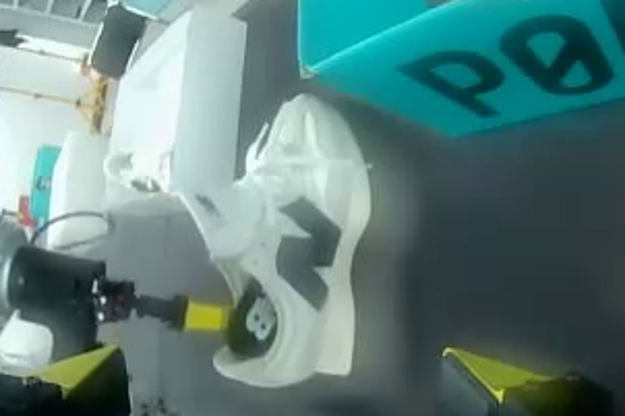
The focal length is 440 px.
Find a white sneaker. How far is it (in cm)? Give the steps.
Location: (282, 232)
Edges: (211, 256), (365, 226)
Size in pixels = √((365 - 211)² + (256 - 226)²) = 157 px
Actual size ≈ 14.2 cm
Depth = focal length · actual size / size in pixels = 440 · 14.2 / 157 = 39.8 cm
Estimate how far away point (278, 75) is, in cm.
55.9
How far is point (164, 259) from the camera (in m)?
0.795
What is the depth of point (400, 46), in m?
0.205
